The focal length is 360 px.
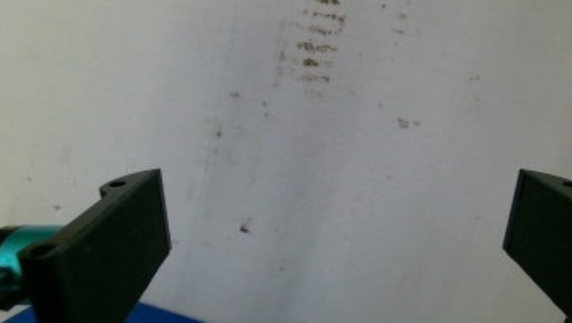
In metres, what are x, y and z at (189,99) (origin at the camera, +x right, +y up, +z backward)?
(-0.072, 0.047, -0.274)

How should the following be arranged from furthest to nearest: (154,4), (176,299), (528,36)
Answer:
(176,299), (154,4), (528,36)

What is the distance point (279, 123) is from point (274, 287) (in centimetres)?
12.9

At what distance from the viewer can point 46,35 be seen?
0.282 metres

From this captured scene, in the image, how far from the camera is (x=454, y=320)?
10.45 inches

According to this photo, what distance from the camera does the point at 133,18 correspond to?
27.3cm

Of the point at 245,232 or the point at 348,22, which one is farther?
the point at 245,232

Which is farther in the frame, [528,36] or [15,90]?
[15,90]

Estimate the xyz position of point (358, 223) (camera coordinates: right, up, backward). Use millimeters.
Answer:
(55, -47, -267)

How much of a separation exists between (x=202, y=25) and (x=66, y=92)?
119mm

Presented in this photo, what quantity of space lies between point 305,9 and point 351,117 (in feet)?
0.275

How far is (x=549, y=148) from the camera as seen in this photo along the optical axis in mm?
245

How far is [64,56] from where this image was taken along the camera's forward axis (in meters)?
0.282

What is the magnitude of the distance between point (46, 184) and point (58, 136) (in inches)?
1.59

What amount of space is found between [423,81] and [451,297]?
166 mm

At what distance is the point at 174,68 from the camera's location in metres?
0.273

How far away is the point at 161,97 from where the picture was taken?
0.276 metres

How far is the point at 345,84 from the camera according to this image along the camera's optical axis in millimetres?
259

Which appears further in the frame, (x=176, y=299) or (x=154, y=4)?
(x=176, y=299)

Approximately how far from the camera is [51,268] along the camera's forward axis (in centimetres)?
5.9

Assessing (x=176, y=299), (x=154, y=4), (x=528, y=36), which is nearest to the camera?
(x=528, y=36)

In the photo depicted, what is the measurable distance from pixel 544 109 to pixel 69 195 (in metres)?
0.367

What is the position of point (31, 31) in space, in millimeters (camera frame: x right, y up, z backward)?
(-193, 98, -283)
